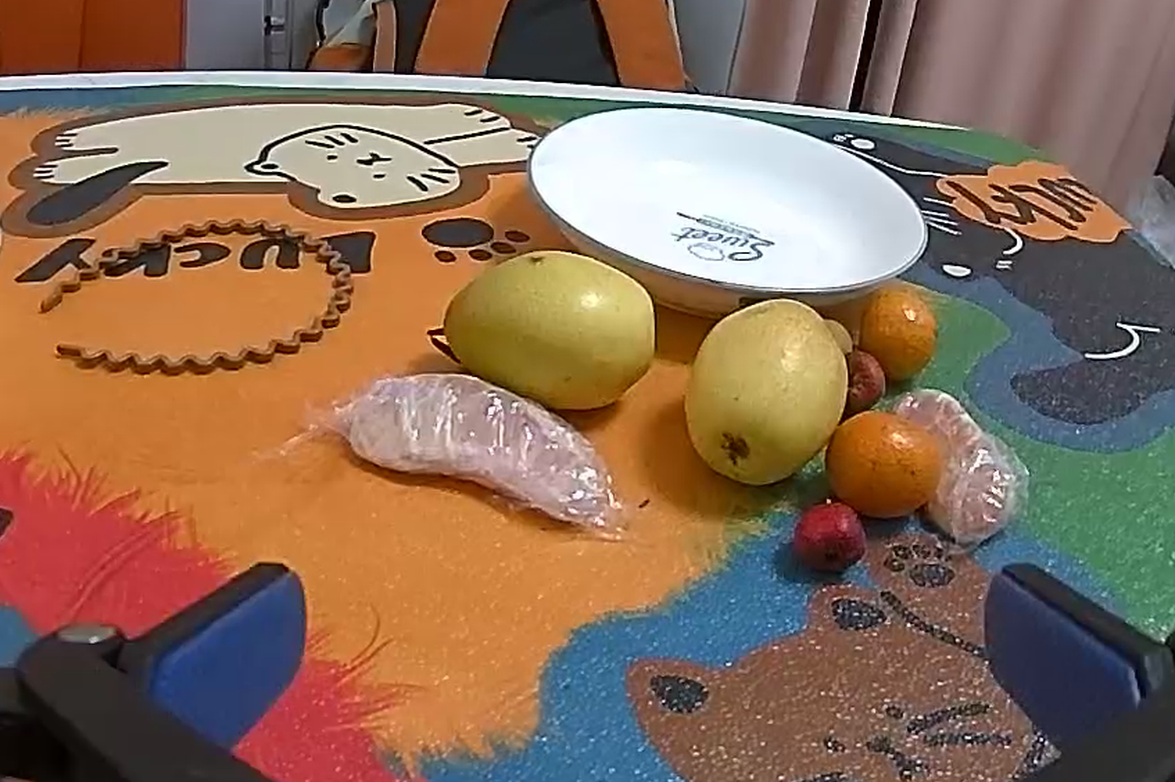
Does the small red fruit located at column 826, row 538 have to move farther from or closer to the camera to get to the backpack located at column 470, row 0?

farther

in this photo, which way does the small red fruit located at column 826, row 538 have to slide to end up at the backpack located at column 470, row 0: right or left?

left

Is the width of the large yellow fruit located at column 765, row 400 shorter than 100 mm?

yes

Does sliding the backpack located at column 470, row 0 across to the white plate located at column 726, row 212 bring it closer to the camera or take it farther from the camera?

closer

